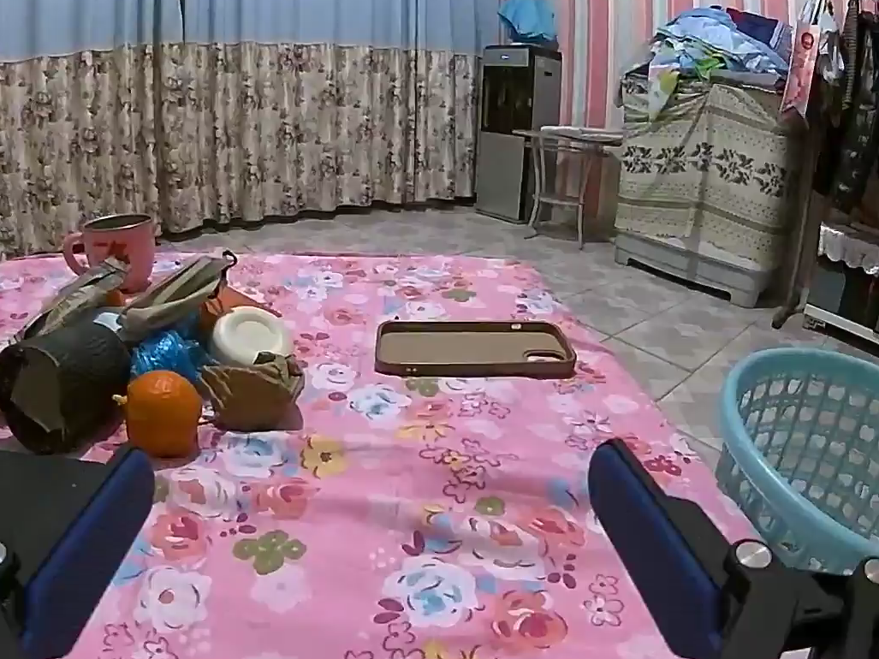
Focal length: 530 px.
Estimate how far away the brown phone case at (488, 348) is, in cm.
41.3
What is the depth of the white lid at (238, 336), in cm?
37.6
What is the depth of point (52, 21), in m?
1.797
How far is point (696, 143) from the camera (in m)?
1.741
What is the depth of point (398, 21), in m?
2.676
